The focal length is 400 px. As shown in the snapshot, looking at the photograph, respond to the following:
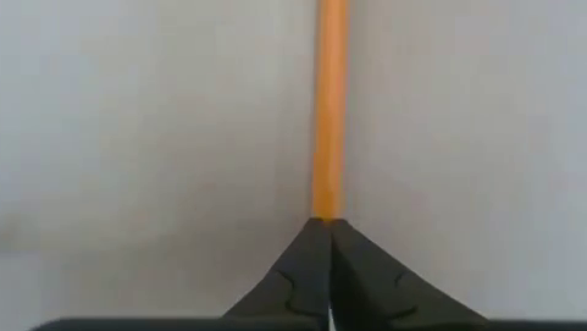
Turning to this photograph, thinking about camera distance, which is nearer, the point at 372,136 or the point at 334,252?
the point at 334,252

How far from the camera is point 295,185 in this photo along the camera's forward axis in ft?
0.374

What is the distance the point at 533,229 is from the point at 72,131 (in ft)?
0.457

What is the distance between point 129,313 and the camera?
0.357 ft

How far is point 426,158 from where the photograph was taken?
0.390 feet

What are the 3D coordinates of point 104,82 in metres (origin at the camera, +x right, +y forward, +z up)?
(-0.051, 0.106, 0.022)

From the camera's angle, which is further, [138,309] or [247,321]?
[138,309]

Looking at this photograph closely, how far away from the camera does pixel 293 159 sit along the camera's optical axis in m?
0.114

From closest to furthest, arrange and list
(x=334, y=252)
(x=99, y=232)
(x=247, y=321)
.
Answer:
1. (x=247, y=321)
2. (x=334, y=252)
3. (x=99, y=232)

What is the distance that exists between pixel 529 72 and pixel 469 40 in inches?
0.86

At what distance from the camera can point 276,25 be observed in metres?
0.112

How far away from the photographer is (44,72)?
0.104 meters

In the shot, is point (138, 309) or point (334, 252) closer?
point (334, 252)

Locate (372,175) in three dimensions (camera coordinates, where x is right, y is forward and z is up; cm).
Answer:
(2.3, 11.7, -0.3)

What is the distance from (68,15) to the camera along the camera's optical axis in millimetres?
105

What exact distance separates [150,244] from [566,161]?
129 mm

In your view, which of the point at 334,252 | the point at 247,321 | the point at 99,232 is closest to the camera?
the point at 247,321

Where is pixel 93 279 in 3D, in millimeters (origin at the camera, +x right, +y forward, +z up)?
(-55, 107, -31)

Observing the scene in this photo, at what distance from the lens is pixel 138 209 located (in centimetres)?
10.8

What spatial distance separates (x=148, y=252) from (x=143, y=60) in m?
0.052

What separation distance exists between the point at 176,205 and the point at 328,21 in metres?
0.067

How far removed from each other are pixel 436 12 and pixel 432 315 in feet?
0.306

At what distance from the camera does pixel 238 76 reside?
11.1 centimetres
